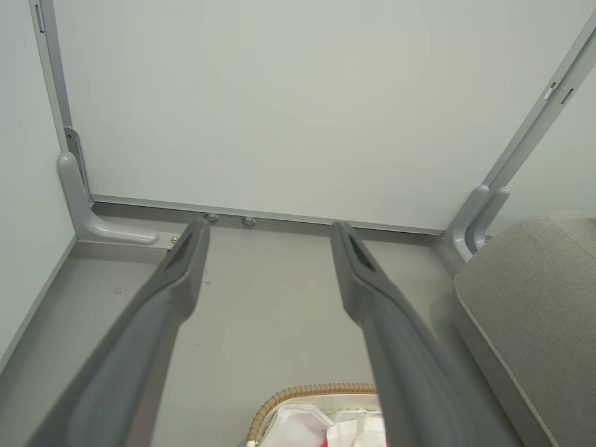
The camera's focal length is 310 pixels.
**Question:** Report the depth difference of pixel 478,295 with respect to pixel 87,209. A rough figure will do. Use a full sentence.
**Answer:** Relative to the camera, pixel 478,295 is deeper than pixel 87,209 by 9 cm.

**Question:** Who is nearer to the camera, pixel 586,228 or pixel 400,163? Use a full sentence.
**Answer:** In the comparison between pixel 586,228 and pixel 400,163, the closer to the camera is pixel 586,228.

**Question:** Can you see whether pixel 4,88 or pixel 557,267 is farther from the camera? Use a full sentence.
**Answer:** Of the two, pixel 4,88 and pixel 557,267, the farther is pixel 557,267.

